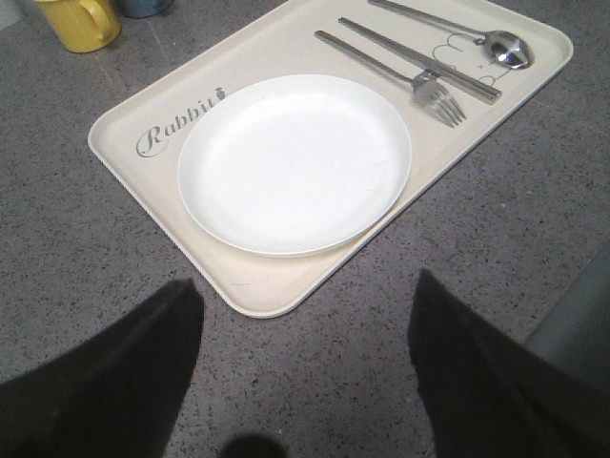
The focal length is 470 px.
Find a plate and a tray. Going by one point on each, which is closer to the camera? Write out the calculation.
Plate: at (295, 164), depth ≈ 38.0 cm
Tray: at (136, 137), depth ≈ 42.5 cm
Depths: 38.0 < 42.5
Closer: plate
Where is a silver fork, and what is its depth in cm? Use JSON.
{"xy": [431, 94], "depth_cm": 39.3}
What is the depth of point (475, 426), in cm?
8.4
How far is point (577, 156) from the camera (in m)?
0.358
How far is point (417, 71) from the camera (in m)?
0.433
